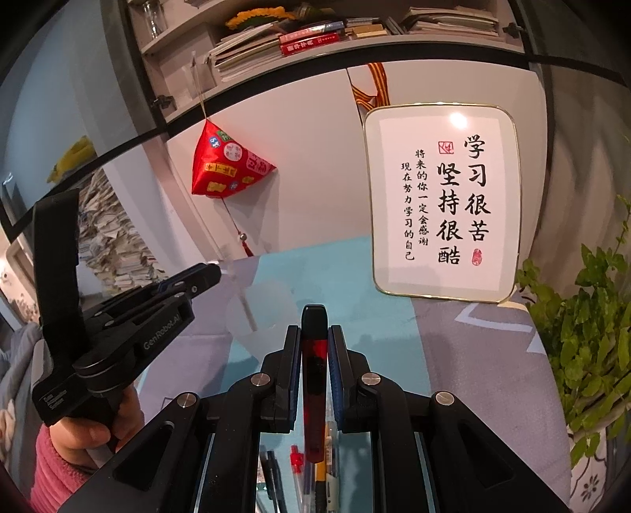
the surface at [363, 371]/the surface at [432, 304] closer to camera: surface at [363, 371]
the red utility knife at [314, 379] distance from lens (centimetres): 11.0
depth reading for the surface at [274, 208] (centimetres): 64.5
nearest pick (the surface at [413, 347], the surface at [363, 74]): surface at [413, 347]
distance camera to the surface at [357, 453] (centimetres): 17.9
